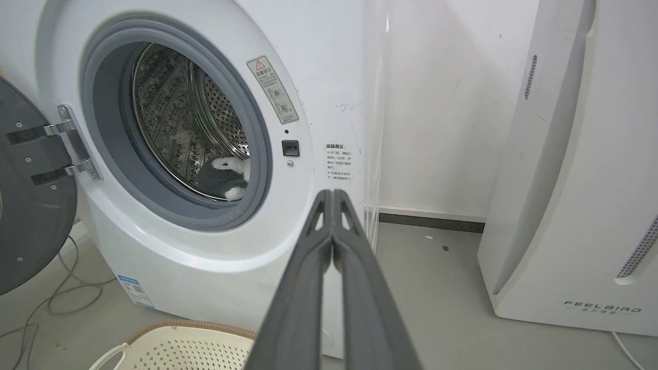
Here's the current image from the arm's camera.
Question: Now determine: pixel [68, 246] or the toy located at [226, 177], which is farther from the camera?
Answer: pixel [68, 246]

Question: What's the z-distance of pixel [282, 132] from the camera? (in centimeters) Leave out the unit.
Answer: 32.8

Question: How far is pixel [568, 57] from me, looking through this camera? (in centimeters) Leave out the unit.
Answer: 35.2

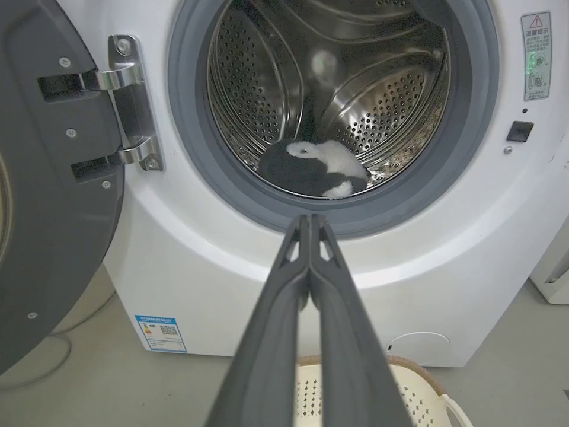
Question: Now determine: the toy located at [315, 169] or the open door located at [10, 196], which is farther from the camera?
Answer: toy

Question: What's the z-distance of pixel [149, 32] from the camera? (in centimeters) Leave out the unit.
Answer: 28.0

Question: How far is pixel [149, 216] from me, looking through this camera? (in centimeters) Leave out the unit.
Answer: 38.0

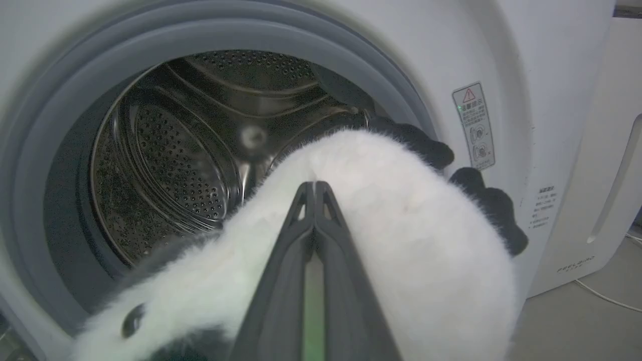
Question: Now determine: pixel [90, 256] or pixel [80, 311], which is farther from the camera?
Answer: pixel [90, 256]

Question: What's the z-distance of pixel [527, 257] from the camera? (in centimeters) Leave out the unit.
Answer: 25.8

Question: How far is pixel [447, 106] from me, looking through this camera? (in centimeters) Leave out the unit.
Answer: 19.1

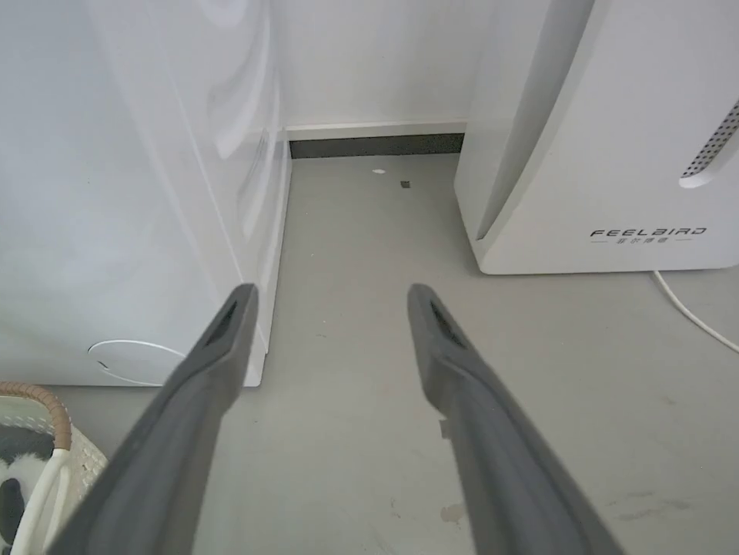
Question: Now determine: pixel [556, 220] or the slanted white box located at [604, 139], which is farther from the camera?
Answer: pixel [556, 220]

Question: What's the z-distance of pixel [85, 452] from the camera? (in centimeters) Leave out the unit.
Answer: 29.8

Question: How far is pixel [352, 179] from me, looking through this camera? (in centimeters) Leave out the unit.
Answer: 74.2

